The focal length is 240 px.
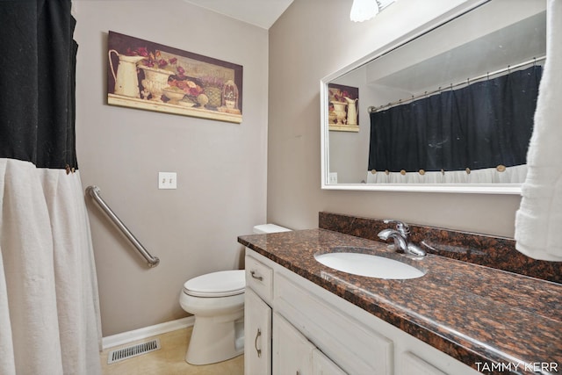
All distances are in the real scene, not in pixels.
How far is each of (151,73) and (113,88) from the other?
0.26m

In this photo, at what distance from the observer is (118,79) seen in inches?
62.8

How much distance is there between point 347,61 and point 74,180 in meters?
1.50

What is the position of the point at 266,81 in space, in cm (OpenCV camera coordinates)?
(-13, -94, 216)

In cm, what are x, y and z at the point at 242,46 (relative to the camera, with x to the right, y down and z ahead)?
(-32, -119, 205)

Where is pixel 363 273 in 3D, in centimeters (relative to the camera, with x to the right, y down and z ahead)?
(33, 35, 99)

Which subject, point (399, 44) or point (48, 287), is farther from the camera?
point (399, 44)

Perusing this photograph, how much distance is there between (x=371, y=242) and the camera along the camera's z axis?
110cm

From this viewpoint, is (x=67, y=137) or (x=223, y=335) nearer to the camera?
(x=67, y=137)

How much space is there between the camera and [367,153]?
1.24m

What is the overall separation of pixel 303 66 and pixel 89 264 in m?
1.78

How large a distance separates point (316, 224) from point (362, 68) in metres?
0.92

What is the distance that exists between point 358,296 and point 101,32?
2083 millimetres

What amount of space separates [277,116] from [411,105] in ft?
3.75

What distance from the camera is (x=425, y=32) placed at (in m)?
0.96

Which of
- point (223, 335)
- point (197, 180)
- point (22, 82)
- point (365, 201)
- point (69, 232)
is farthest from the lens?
point (197, 180)

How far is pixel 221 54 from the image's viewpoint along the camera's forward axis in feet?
6.43

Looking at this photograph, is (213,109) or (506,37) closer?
(506,37)

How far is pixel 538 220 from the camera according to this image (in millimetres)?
397

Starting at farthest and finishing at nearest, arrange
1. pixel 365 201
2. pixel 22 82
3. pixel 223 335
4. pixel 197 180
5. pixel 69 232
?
pixel 197 180 → pixel 223 335 → pixel 365 201 → pixel 69 232 → pixel 22 82

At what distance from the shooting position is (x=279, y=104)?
198 centimetres

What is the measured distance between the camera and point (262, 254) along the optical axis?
968 millimetres

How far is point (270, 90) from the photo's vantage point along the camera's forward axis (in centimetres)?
212
